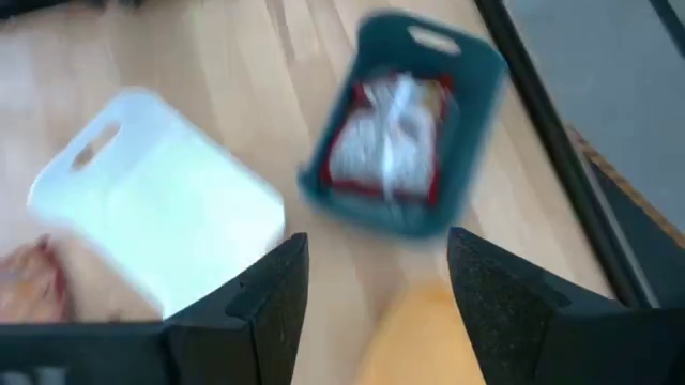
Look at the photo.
[INFO] depth at pixel x=478, y=98: 0.34 metres
[INFO] Euclidean distance pixel x=334, y=255 to pixel x=381, y=96: 0.18 metres
[INFO] pixel x=203, y=178 camera distance: 0.37 metres
[INFO] pixel x=488, y=186 camera depth: 0.39 metres
[INFO] distance from camera to pixel x=355, y=95: 0.38 metres
[INFO] pixel x=334, y=255 z distance from camera: 0.38 metres
